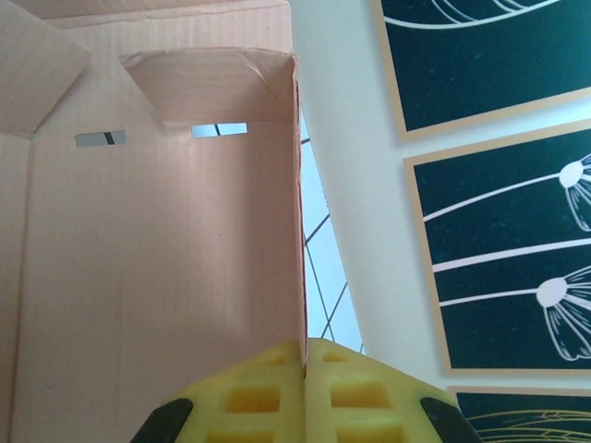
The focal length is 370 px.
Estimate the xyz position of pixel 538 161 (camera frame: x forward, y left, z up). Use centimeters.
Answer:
(41.3, -27.9, 7.3)

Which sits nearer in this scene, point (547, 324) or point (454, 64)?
point (454, 64)

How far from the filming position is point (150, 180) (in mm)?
127

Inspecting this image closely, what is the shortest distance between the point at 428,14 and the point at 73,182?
0.418 metres

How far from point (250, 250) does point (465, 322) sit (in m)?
0.477

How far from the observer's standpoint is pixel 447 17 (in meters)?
0.398

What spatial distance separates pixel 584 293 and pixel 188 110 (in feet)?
1.712

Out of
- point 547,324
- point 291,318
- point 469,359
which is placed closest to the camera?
point 291,318

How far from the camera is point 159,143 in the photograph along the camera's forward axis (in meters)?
0.127

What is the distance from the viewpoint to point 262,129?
0.396 ft

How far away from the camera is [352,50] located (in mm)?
439

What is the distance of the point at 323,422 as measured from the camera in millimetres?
57

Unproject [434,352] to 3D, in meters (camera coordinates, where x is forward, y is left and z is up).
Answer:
(0.533, -0.205, -0.186)

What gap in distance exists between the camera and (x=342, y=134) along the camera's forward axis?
0.474 meters

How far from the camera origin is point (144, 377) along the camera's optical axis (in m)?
0.120

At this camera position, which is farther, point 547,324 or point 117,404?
point 547,324

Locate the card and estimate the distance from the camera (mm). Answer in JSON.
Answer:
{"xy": [499, 249], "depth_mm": 459}

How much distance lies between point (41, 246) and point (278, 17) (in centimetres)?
11.7
